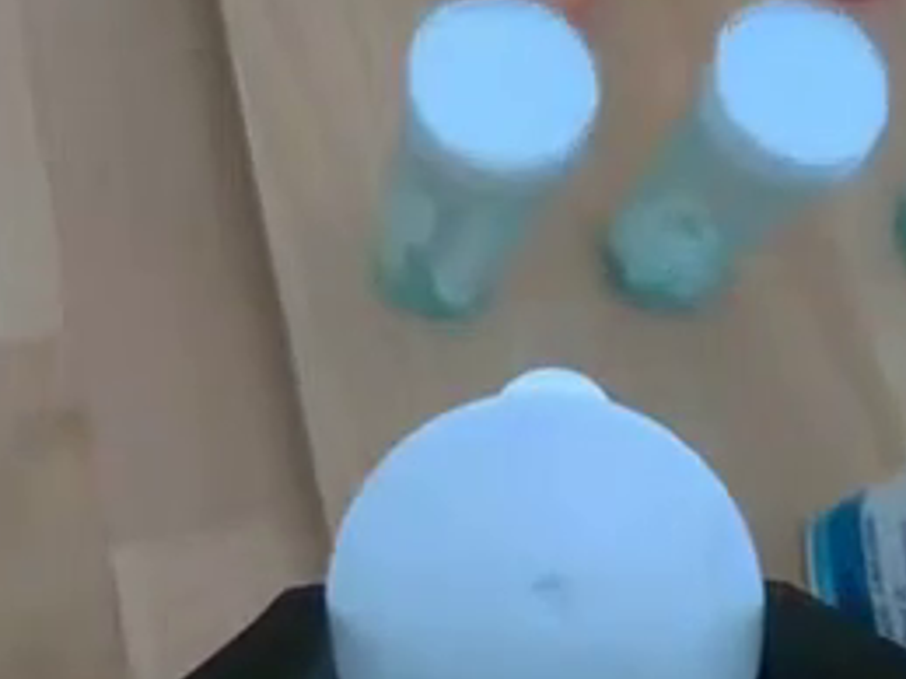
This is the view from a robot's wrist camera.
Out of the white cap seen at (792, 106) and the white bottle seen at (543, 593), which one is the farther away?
the white cap
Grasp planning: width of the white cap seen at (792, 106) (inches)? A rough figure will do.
1 inch
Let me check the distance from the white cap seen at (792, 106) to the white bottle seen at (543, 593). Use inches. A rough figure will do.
4 inches
